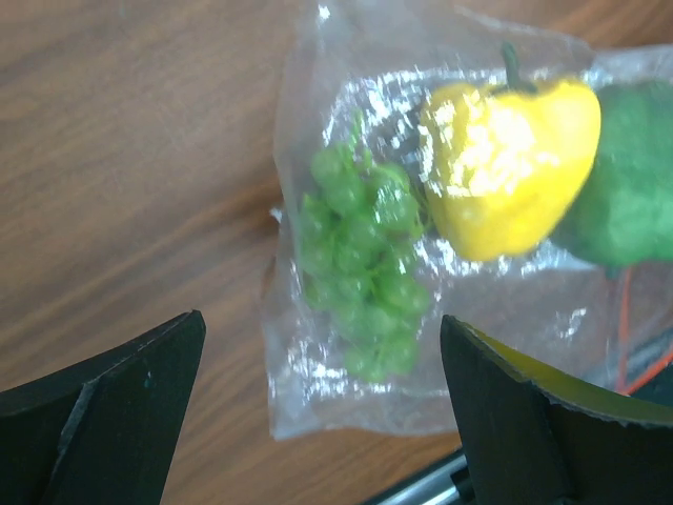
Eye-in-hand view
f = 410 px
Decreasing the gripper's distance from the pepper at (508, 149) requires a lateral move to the right.
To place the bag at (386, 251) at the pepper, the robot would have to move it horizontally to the right in the image.
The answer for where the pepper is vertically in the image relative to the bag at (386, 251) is up.
